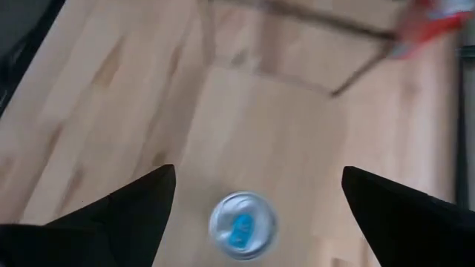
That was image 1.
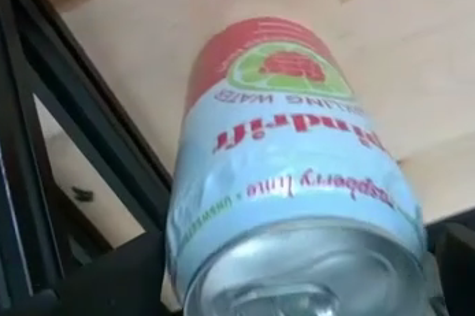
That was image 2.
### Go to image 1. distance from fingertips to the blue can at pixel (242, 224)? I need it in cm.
22.7

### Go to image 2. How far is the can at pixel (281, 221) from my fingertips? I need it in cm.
2.2

